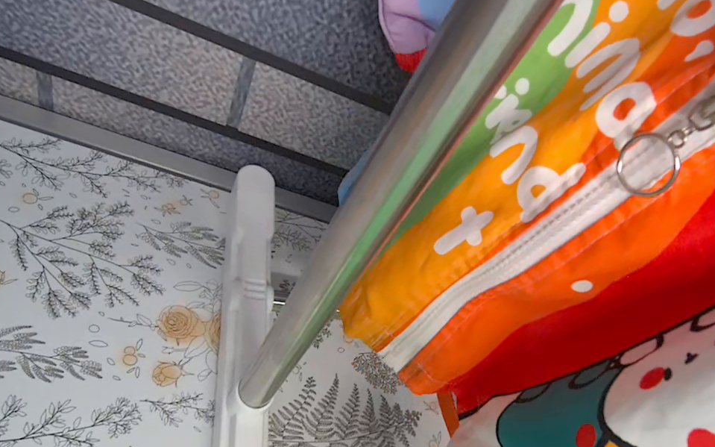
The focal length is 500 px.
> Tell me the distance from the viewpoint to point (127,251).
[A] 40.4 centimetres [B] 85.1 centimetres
A
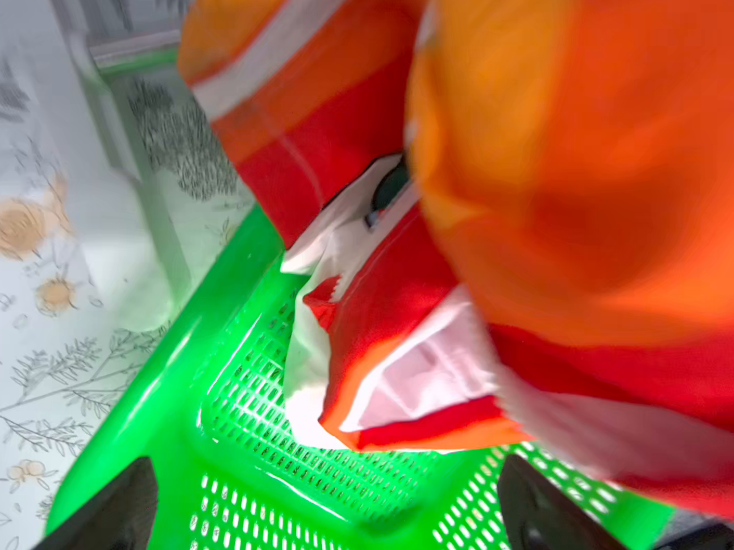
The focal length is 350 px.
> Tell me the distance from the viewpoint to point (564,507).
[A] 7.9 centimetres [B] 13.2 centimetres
A
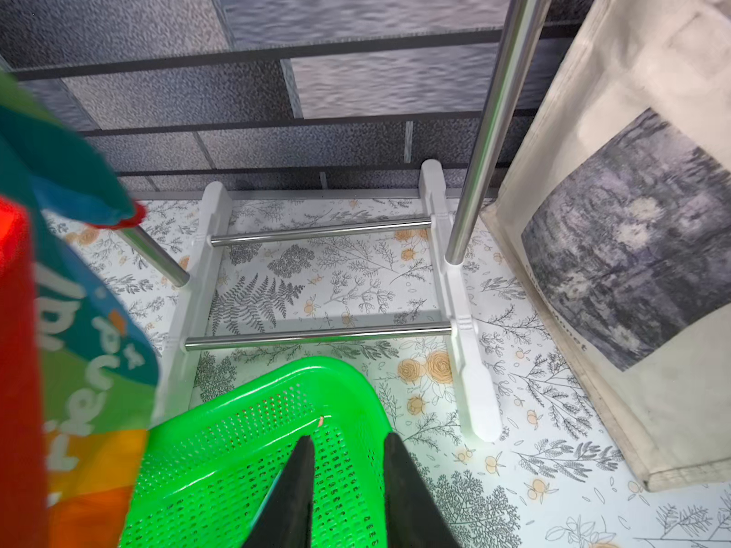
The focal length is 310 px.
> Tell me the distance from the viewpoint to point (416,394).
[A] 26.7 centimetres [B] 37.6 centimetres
B
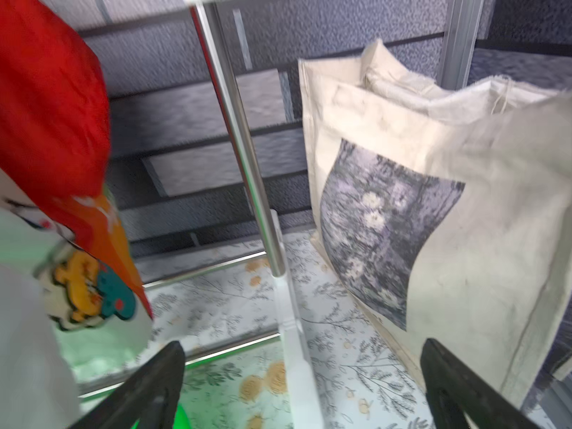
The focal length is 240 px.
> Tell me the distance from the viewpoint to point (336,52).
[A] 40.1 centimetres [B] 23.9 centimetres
A
